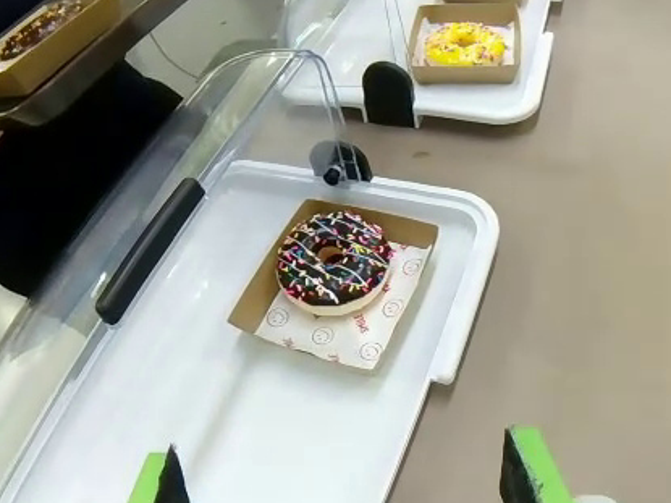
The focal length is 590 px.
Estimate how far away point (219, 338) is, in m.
0.49
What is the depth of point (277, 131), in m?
0.65
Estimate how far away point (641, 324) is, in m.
0.42
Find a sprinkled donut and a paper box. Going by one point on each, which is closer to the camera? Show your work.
Sprinkled donut: pixel (335, 256), depth ≈ 47.5 cm
Paper box: pixel (500, 15), depth ≈ 67.4 cm
Compare the depths: 47.5 < 67.4
Answer: sprinkled donut
